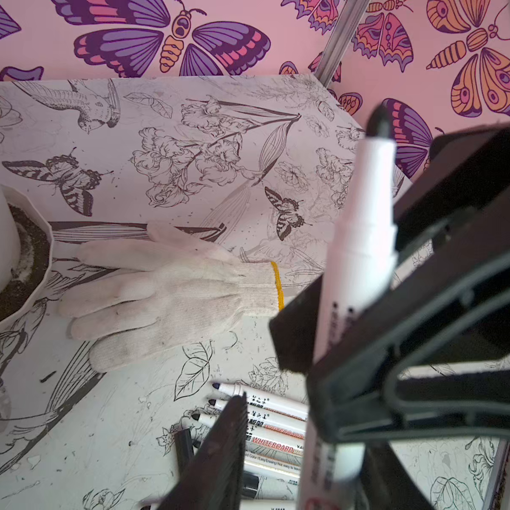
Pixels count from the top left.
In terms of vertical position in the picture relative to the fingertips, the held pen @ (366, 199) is further up.
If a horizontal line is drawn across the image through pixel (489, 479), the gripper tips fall above it.
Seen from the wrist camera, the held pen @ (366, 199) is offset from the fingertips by 13mm to the right.
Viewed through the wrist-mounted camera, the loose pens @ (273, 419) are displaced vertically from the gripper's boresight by 169mm down.
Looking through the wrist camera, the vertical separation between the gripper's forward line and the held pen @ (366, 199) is 72mm up.
